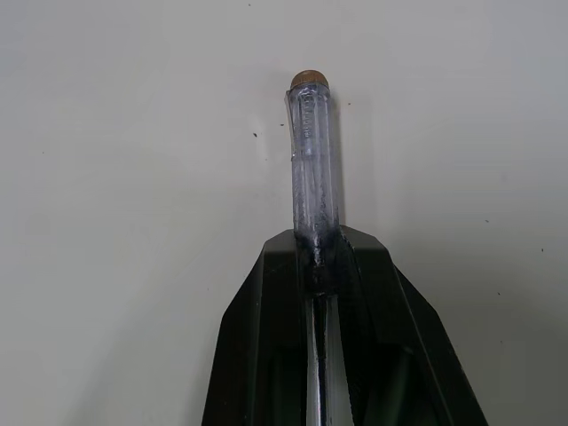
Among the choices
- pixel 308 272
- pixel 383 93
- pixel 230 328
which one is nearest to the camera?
pixel 230 328

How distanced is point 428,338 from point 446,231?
0.047m

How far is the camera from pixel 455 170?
106 mm

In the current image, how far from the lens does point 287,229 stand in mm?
98

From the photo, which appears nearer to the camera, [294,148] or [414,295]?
[414,295]

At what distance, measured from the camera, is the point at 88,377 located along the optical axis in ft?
0.296

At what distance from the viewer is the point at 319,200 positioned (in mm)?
94

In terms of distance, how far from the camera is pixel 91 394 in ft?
0.291

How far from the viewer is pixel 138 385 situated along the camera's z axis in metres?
0.089

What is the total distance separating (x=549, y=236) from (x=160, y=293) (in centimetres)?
11.2

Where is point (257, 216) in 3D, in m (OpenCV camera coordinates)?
(-0.008, 0.002, 0.101)

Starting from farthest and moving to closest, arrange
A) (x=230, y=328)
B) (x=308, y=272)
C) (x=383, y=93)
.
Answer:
(x=383, y=93)
(x=308, y=272)
(x=230, y=328)

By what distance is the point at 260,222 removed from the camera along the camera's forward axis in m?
0.101

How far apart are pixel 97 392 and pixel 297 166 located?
0.080 m

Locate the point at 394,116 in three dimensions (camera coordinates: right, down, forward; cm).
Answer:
(3.5, -3.0, 11.1)

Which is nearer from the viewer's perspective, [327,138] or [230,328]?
[230,328]

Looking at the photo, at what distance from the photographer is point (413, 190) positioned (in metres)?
0.103

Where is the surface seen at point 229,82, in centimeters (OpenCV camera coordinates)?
(-1.9, -4.3, 11.7)

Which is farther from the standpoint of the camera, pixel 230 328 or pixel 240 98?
pixel 240 98

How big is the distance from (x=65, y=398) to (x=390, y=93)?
129 millimetres

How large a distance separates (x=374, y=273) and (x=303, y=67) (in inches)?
3.07

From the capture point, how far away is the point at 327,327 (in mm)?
88

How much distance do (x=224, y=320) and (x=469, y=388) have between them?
1.70 inches
